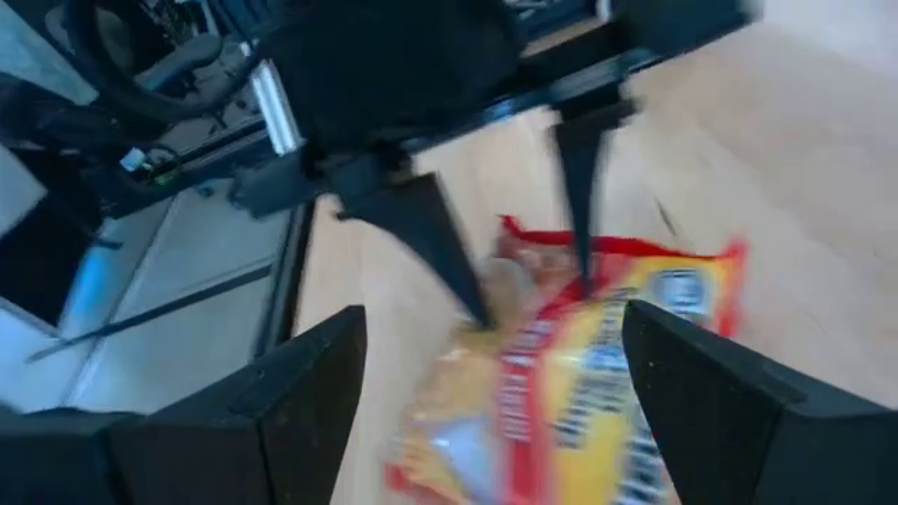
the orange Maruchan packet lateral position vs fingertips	2cm right
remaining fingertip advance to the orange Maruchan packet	4cm
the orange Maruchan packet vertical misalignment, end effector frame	6cm down
